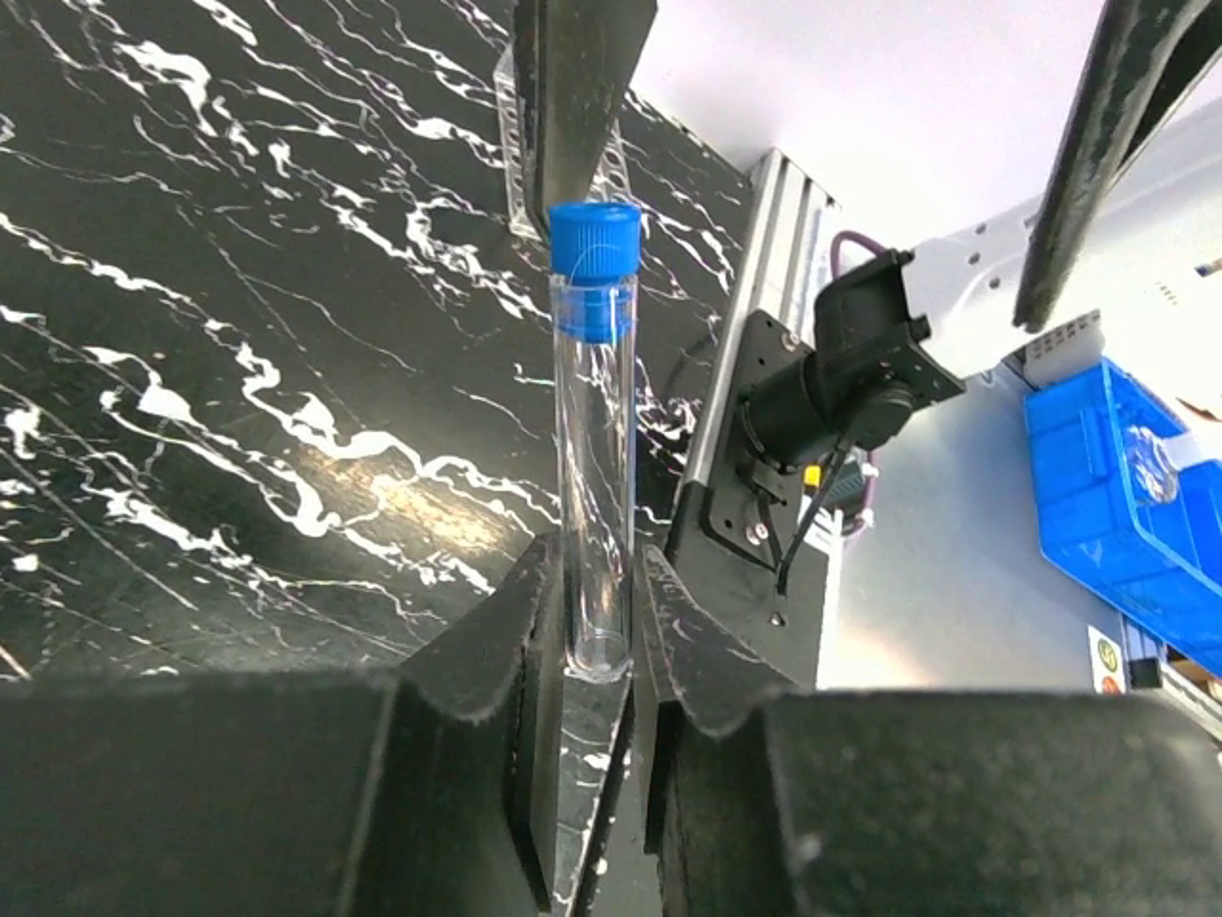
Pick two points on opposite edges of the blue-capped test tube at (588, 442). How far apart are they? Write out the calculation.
True size ≈ 1.2 cm
Endpoints: (558, 442), (634, 442)
Apparent size = 634 − 558 = 76 px
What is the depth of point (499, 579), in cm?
37.1
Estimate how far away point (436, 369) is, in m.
0.395
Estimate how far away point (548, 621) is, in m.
0.107
